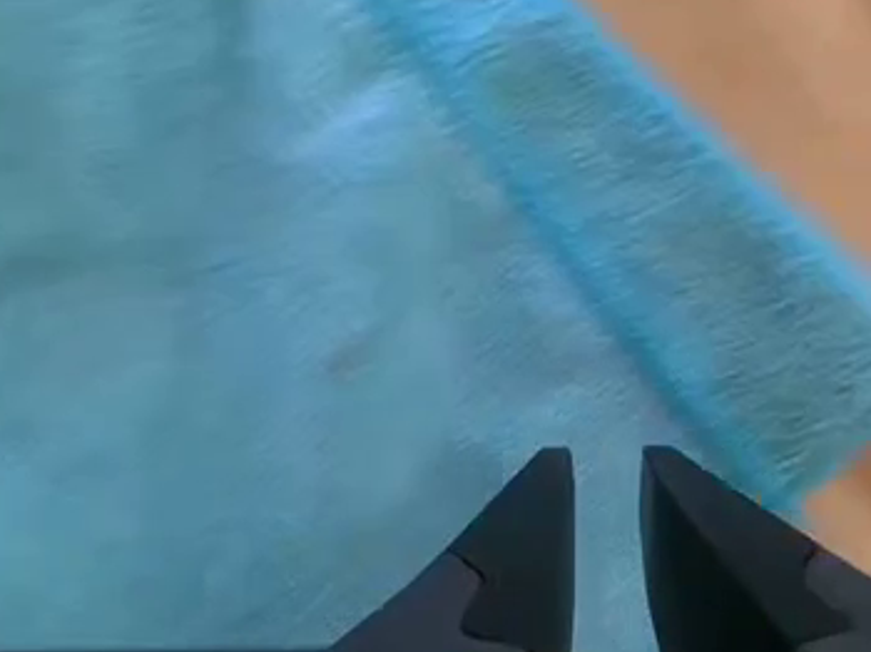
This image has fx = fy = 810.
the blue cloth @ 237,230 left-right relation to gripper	Left
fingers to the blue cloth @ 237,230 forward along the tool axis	0.022 m
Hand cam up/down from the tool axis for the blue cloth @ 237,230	Up
